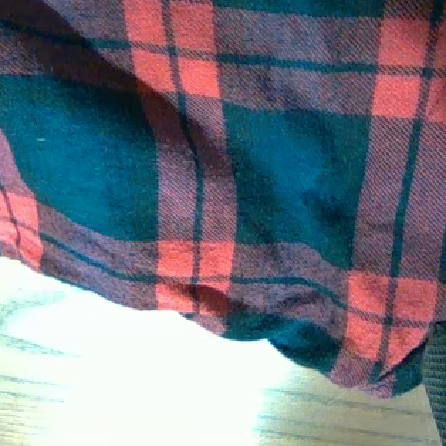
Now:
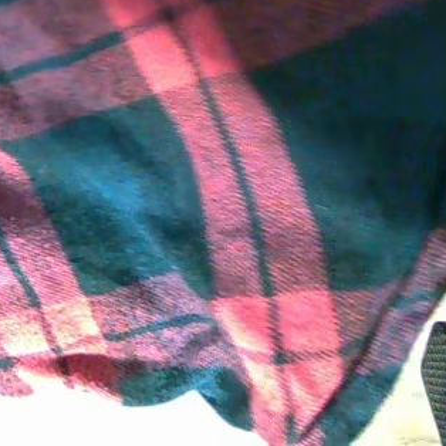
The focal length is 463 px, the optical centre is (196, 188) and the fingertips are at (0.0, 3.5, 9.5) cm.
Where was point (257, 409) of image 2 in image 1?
[346, 354]
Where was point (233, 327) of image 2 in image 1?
[357, 292]
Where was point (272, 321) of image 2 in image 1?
[389, 294]
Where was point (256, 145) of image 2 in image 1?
[432, 174]
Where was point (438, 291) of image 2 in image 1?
out of view
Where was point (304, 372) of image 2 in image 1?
[403, 334]
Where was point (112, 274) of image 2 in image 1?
[261, 232]
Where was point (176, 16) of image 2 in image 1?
[433, 76]
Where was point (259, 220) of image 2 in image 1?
[403, 224]
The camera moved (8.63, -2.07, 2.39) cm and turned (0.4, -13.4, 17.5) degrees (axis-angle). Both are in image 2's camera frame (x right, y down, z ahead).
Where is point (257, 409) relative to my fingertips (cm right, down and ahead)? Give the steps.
In image 1: (346, 354)
Lens distortion: small
With the camera's turn undone = (346, 354) rotated by (-0.4, 13.4, -17.5) degrees = (529, 301)
Parallax in x = 529 - 257 = 272 px
Pixels from centre = 529 - 196 = 333 px
Depth = (focal length * move right - pixels from centre * move ahead) / parallax = (463 * 8.63 - 333 * 2.39) / 272 = (3995.69 - 795.87) / 272 = 3199.82 / 272 = 11.8 cm
Right of the camera = (x - centre x) * depth / focal length = (257 - 196) * 11.8 / 463 = 1.6 cm
Down from the camera = (y - centre y) * depth / focal length = (409 - 188) * 11.8 / 463 = 5.6 cm
Offset = (right, down, depth) - fingertips = (1.6, 5.6, 11.8) - (0.0, 3.5, 9.5) = (1.6, 2.1, 2.3) cm
Between the fingers? no
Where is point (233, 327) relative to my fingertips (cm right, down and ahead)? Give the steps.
In image 1: (357, 292)
Lens distortion: small
With the camera's turn undone = (357, 292) rotated by (-0.4, 13.4, -17.5) degrees = (520, 231)
Parallax in x = 520 - 233 = 287 px
Pixels from centre = 520 - 196 = 324 px
Depth = (focal length * move right - pixels from centre * move ahead) / parallax = (463 * 8.63 - 324 * 2.39) / 287 = (3995.69 - 774.36) / 287 = 3221.33 / 287 = 11.2 cm
Right of the camera = (x - centre x) * depth / focal length = (233 - 196) * 11.2 / 463 = 0.9 cm
Down from the camera = (y - centre y) * depth / focal length = (327 - 188) * 11.2 / 463 = 3.4 cm
Offset = (right, down, depth) - fingertips = (0.9, 3.4, 11.2) - (0.0, 3.5, 9.5) = (0.9, -0.1, 1.7) cm
Between the fingers? no
